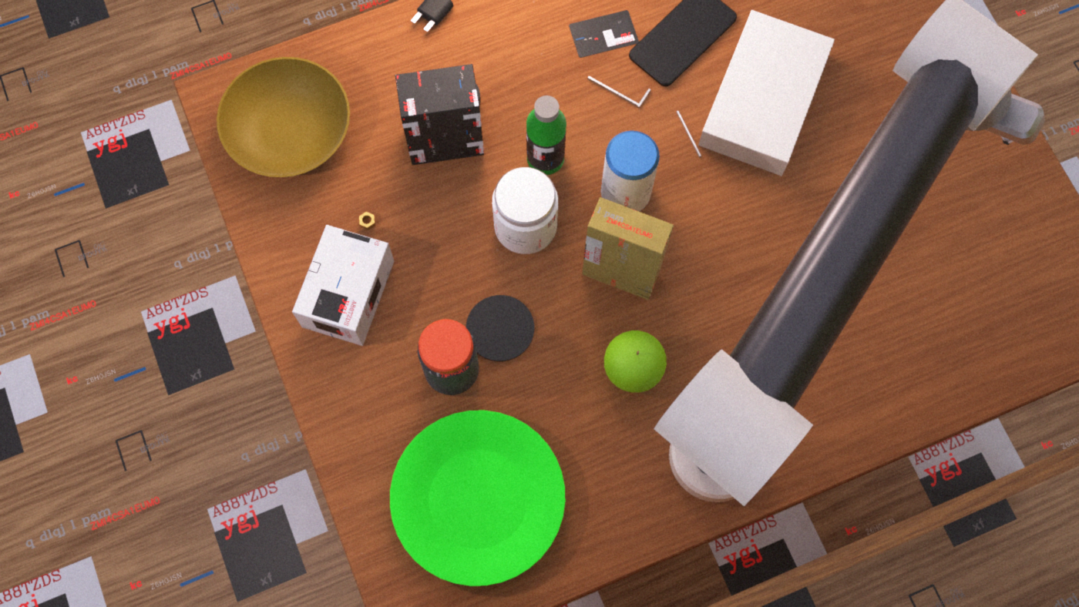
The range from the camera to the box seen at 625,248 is one hundred forty-one centimetres.
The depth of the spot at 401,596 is one hundred forty-three centimetres.
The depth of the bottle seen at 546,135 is one hundred forty-nine centimetres.
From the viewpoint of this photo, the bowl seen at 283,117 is one hundred sixty-two centimetres away.
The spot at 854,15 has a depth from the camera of one hundred sixty-seven centimetres.
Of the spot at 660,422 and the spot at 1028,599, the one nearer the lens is the spot at 660,422.
